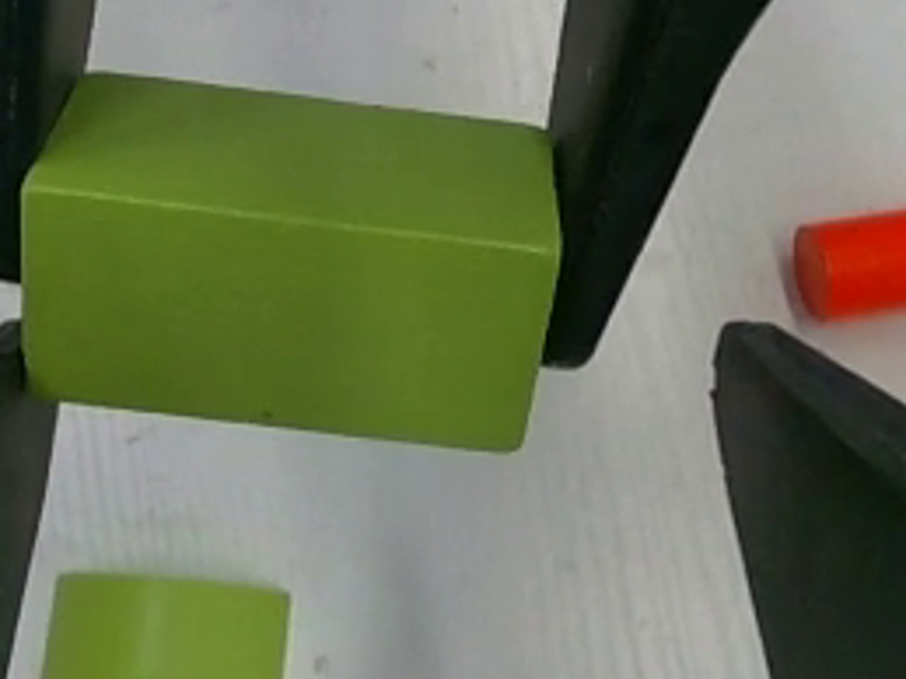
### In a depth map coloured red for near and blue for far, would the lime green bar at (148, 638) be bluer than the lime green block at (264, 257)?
yes

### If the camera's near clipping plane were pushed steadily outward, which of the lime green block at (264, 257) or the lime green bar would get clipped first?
the lime green block

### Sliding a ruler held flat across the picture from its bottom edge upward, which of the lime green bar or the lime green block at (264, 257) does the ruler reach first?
the lime green bar

